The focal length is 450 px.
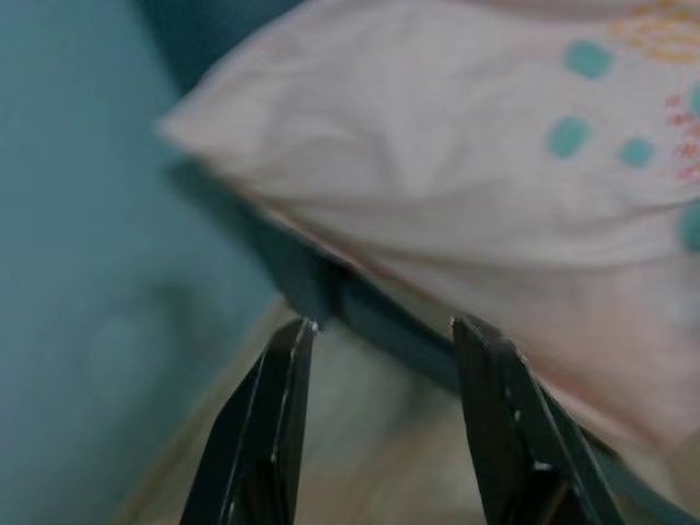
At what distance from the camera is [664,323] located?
0.255 m

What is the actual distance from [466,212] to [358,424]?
0.615 meters

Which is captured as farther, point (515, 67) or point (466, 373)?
point (515, 67)

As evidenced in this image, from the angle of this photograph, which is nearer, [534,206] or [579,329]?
[534,206]

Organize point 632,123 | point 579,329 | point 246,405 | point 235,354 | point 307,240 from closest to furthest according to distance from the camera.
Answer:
point 246,405 → point 632,123 → point 579,329 → point 307,240 → point 235,354

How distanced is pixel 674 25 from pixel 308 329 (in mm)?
289

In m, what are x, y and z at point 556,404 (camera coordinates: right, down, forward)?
(0.036, 0.024, 0.076)

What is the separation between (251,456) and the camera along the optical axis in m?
0.068

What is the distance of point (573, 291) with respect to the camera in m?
0.257

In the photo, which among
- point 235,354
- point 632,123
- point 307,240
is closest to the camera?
point 632,123

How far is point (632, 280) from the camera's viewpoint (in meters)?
0.248

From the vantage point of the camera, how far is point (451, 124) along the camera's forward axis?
247 mm

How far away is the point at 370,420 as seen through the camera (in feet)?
2.571

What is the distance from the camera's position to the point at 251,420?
0.074 metres

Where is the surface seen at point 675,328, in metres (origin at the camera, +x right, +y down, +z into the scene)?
(0.191, 0.037, 0.255)

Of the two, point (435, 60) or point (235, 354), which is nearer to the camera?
point (435, 60)

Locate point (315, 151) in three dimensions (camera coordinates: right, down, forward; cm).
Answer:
(-2.0, -6.8, 26.7)

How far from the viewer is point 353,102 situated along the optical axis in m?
0.253

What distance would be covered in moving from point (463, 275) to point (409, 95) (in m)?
0.113

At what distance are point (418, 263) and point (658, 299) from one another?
0.458 feet

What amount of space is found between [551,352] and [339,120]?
0.663ft

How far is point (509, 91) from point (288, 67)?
0.128 m

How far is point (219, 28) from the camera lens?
10.61 inches
